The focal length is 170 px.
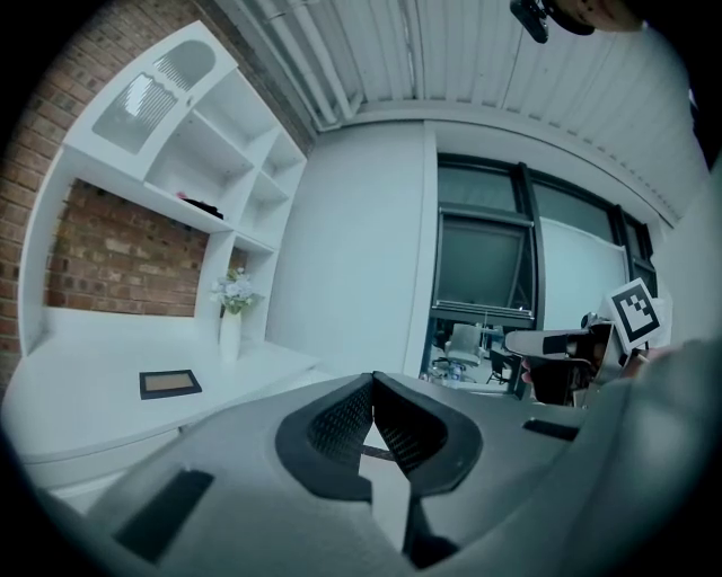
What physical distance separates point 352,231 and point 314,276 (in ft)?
1.316

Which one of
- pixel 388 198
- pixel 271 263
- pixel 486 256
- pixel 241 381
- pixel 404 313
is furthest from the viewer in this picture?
pixel 486 256

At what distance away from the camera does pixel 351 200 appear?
1146 millimetres

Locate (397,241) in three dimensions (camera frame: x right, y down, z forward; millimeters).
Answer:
(214, -298, 1041)

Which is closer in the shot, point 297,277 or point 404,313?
point 404,313

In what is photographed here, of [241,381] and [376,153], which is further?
[376,153]

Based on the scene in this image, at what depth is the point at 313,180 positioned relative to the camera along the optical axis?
1247 millimetres

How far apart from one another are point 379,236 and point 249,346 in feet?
3.141

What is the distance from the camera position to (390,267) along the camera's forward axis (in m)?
1.031

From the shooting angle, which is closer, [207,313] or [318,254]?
[207,313]

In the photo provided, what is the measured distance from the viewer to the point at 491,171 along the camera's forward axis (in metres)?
1.345

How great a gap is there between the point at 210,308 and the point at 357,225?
95.1 centimetres

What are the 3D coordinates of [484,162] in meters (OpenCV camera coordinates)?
(1.244, -1.303, 1.296)

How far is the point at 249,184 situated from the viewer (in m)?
0.602

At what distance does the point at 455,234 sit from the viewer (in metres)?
1.387

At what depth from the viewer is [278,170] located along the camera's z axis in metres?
0.926

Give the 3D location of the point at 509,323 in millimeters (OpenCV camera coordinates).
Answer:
(1099, 267, 1045)

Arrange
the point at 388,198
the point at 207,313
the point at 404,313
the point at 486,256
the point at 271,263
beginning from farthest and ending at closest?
the point at 486,256 > the point at 388,198 > the point at 404,313 > the point at 271,263 > the point at 207,313

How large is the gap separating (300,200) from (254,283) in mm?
801

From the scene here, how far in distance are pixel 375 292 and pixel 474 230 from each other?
3.707ft

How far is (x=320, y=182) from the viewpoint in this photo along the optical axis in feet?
4.028

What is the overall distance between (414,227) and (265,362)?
1.079 metres

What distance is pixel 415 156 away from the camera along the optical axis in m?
1.090
